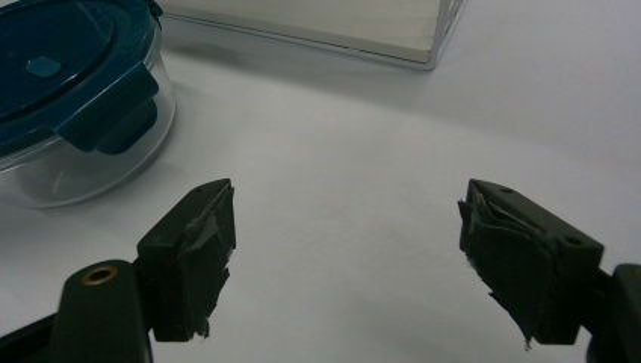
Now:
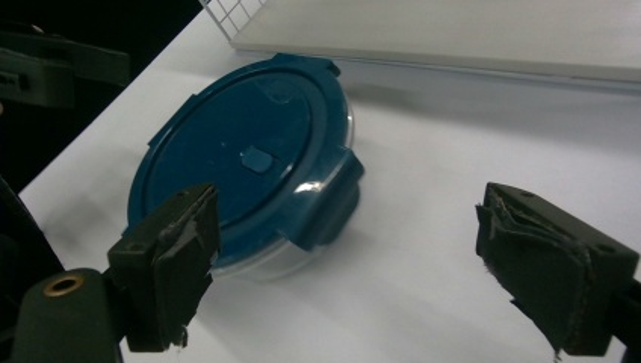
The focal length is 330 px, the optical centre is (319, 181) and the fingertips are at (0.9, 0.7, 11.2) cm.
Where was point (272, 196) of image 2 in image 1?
[51, 99]
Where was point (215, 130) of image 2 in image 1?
[7, 42]
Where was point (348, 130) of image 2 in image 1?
[148, 51]
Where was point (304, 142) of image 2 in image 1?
[99, 56]
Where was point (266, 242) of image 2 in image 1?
[34, 138]
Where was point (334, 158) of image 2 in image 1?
[124, 67]
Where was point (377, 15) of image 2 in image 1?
out of view
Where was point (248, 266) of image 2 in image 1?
[14, 167]
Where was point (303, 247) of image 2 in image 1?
[79, 147]
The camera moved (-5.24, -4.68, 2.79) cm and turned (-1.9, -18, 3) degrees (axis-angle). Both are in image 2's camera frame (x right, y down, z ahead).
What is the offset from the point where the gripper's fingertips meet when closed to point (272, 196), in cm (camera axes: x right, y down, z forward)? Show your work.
Same point in image 1: (51, 99)
Lens distortion: small
Without the rotation = (51, 99) rotated by (1.9, 18, -3) degrees = (187, 112)
Parallax in x = 187 - 272 = -85 px
Pixels from centre = 187 - 319 = -132 px
Depth = (focal length × move right - pixels from centre × move ahead) / parallax = (330 × (-5.24) - (-132) × 2.79) / (-85) = (-1729.2 - (-368.28)) / (-85) = -1360.92 / (-85) = 16.0 cm
Right of the camera = (x - centre x) × depth / focal length = (272 - 319) × 16.0 / 330 = -2.3 cm
Down from the camera = (y - centre y) × depth / focal length = (196 - 181) × 16.0 / 330 = 0.7 cm
Offset = (right, down, depth) - fingertips = (-2.3, 0.7, 16.0) - (0.9, 0.7, 11.2) = (-3.2, 0.0, 4.8) cm
If I closed now, would that point be between the fingertips? no
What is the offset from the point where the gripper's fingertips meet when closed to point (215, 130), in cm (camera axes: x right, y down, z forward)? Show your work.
Same point in image 1: (7, 42)
Lens distortion: small
Without the rotation = (7, 42) rotated by (1.9, 18, -3) degrees = (155, 69)
Parallax in y = 69 - 130 = -61 px
Pixels from centre = 69 - 181 = -112 px
Depth = (focal length × move down - pixels from centre × move ahead) / parallax = (330 × (-4.68) - (-112) × 2.79) / (-61) = (-1544.4 - (-312.48)) / (-61) = -1231.92 / (-61) = 20.2 cm
Right of the camera = (x - centre x) × depth / focal length = (215 - 319) × 20.2 / 330 = -6.4 cm
Down from the camera = (y - centre y) × depth / focal length = (130 - 181) × 20.2 / 330 = -3.1 cm
Offset = (right, down, depth) - fingertips = (-6.4, -3.1, 20.2) - (0.9, 0.7, 11.2) = (-7.3, -3.8, 9.0) cm
If I closed now, would that point be between the fingertips? no
